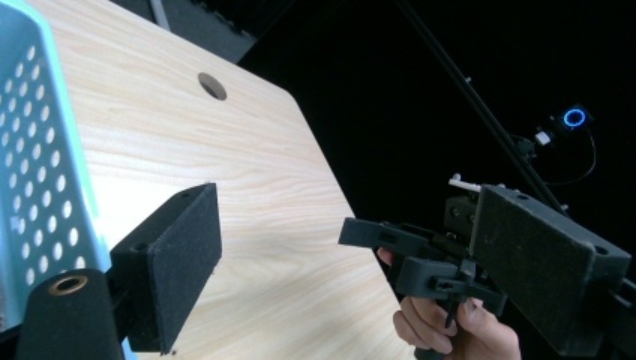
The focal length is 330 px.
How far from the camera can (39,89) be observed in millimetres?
184

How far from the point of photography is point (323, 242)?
1.546ft

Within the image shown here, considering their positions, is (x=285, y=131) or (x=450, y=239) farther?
(x=285, y=131)

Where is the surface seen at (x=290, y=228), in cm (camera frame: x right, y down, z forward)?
(-3.7, 6.3, 42.6)

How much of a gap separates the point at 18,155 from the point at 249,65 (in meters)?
1.70

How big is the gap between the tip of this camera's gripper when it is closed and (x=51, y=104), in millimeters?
173

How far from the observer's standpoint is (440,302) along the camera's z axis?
0.28 metres

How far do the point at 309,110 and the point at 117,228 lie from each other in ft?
4.95

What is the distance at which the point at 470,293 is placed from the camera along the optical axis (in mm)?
215

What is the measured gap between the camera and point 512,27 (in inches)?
45.70

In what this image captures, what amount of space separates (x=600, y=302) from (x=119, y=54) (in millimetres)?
435

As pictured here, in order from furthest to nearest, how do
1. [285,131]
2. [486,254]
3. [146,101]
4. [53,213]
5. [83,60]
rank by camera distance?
[285,131] → [146,101] → [83,60] → [53,213] → [486,254]

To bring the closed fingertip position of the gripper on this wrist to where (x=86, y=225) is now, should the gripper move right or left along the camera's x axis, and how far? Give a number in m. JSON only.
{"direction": "left", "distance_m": 0.118}

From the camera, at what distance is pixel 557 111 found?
108.9 centimetres

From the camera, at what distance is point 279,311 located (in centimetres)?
33.2

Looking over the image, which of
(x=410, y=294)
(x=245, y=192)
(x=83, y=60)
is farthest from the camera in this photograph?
(x=245, y=192)

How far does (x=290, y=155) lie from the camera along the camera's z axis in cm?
54.0

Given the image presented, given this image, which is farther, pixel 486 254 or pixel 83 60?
pixel 83 60

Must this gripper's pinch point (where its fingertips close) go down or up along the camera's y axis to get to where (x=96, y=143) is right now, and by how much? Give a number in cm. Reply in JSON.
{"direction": "up", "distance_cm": 3.9}

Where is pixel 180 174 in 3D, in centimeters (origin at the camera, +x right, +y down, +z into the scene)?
(-14.0, -0.6, 33.0)

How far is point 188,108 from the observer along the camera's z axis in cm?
39.8

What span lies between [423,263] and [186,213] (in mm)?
174

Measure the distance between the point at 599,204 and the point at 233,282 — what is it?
1201 millimetres

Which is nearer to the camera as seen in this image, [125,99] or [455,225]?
[455,225]

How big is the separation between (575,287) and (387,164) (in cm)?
139.6

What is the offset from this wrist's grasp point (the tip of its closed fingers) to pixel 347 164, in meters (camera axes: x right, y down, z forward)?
(0.128, -0.084, 1.438)

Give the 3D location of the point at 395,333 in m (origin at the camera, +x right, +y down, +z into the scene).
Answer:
(0.115, 0.230, 0.486)
